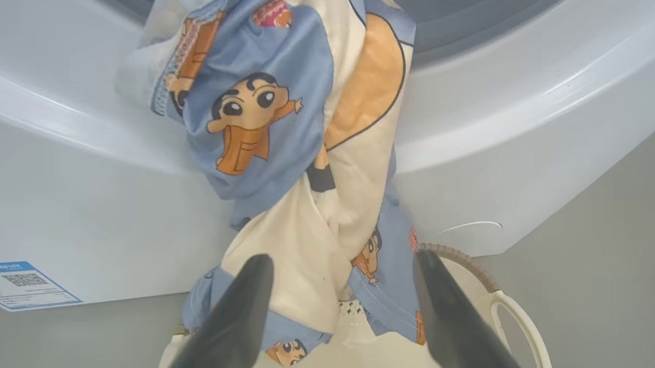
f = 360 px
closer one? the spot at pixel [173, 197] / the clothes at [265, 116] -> clothes at [265, 116]
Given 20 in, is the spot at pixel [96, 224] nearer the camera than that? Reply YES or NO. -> YES
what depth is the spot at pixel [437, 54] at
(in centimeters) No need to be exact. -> 22
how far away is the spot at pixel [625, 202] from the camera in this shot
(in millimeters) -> 623
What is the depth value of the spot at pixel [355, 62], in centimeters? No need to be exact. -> 19
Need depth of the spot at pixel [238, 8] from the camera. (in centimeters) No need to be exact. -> 17
